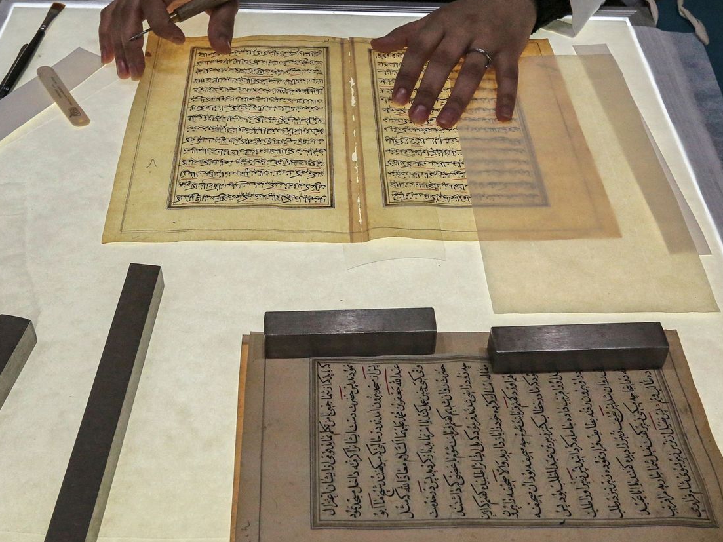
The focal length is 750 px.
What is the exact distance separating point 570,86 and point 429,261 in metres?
0.37

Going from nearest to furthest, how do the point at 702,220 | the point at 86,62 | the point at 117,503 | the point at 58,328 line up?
the point at 117,503, the point at 58,328, the point at 702,220, the point at 86,62

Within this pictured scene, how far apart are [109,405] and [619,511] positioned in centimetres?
41

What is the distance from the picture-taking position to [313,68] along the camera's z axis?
101 cm

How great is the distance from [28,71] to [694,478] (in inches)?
35.9

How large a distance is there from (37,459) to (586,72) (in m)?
0.81

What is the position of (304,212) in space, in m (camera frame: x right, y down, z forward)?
(-0.06, -0.06, 0.82)

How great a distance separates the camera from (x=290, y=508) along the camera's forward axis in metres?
0.57

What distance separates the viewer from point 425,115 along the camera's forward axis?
938 mm

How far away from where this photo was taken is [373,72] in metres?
1.02

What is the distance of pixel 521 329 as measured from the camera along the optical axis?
0.67 metres

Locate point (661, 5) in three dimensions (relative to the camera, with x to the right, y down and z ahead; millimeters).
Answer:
(455, -403, 1182)

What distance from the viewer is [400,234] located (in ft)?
2.61

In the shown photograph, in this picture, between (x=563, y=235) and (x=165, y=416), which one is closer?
(x=165, y=416)

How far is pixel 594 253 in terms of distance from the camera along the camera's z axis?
79 centimetres

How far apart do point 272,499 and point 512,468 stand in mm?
190

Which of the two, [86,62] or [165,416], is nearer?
[165,416]

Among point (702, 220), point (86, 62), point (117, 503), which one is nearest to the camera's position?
point (117, 503)

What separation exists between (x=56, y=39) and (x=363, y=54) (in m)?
0.43

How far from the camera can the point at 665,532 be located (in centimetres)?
57

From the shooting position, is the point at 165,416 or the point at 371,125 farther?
the point at 371,125

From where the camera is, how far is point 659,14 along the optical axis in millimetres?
1158

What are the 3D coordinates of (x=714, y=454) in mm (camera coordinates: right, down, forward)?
(285, 149, 624)
